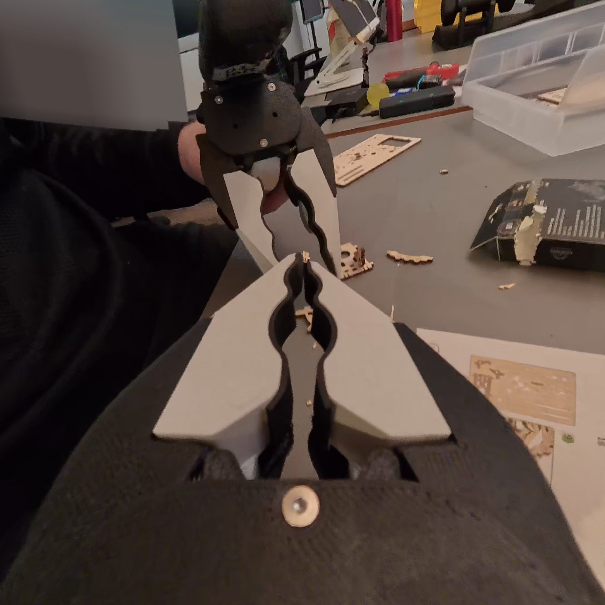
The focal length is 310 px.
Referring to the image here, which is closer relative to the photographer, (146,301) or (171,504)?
(171,504)

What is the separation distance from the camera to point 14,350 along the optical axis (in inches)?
7.07

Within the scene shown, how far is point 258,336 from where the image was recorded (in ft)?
0.292

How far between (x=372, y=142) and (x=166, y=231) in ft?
1.162

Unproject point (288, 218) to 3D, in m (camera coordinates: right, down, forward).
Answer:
(-0.018, -0.109, 0.396)

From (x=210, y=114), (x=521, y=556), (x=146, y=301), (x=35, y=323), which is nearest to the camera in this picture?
(x=521, y=556)

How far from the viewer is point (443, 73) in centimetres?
65.6

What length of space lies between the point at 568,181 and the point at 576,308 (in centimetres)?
12.8

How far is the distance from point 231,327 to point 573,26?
648mm

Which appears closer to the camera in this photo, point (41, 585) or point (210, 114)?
point (41, 585)

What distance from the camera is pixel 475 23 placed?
0.846 metres

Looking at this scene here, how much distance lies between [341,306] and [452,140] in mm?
466

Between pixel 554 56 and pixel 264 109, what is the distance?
0.500 m

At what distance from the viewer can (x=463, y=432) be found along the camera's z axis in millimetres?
65

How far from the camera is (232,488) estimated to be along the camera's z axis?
0.173 feet

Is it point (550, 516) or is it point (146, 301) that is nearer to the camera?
point (550, 516)

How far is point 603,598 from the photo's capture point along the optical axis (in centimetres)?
4.5

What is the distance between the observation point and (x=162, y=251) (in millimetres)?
377

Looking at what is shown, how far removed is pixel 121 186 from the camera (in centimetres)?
32.4

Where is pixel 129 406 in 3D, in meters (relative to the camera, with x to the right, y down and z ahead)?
(-0.038, 0.023, 0.070)

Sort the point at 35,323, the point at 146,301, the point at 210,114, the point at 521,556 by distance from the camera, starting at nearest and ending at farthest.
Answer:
the point at 521,556
the point at 35,323
the point at 210,114
the point at 146,301

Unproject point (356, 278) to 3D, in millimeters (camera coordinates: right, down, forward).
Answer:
(50, -23, 285)
